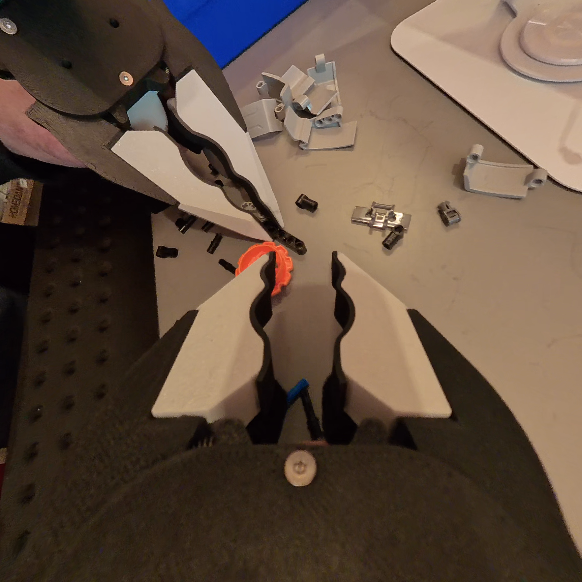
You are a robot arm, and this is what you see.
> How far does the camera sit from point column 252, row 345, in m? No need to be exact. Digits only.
0.08
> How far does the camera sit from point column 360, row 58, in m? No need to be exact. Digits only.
0.24
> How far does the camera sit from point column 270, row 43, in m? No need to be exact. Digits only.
0.28
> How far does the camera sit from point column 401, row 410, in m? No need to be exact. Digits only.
0.06
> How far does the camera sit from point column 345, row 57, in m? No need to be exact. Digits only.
0.24
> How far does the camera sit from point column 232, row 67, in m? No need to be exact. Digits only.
0.28
